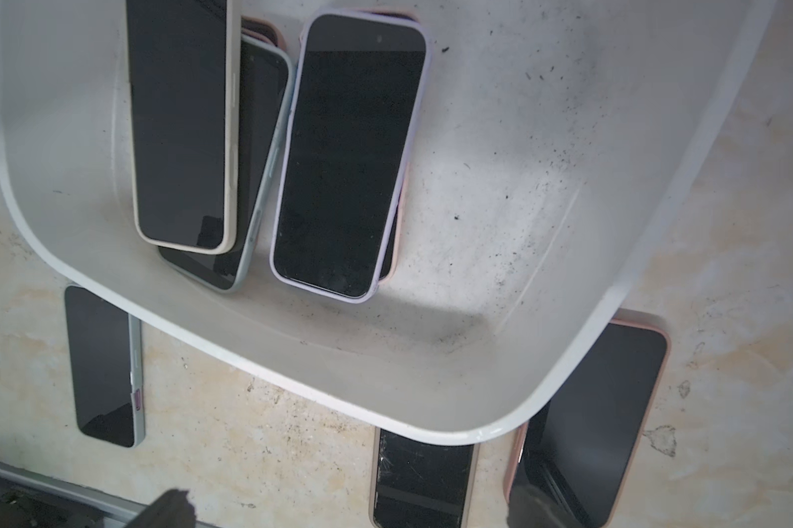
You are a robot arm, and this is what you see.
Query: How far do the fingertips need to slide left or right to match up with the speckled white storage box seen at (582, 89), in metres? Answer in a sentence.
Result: The side offset from the fingertips to the speckled white storage box seen at (582, 89) works out to 0.134 metres right.
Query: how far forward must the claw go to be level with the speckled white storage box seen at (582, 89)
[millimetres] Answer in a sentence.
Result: Looking down the gripper's axis, the fingertips are behind the speckled white storage box seen at (582, 89) by 168 millimetres.
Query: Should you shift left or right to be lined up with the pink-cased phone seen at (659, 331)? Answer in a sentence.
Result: For alignment with the pink-cased phone seen at (659, 331), the direction of travel is right.
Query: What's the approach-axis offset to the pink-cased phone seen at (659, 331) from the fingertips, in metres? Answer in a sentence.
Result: Looking down the gripper's axis, the fingertips are behind the pink-cased phone seen at (659, 331) by 0.122 metres.
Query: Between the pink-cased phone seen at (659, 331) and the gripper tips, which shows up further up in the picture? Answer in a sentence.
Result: In the picture, the pink-cased phone seen at (659, 331) appears further up.
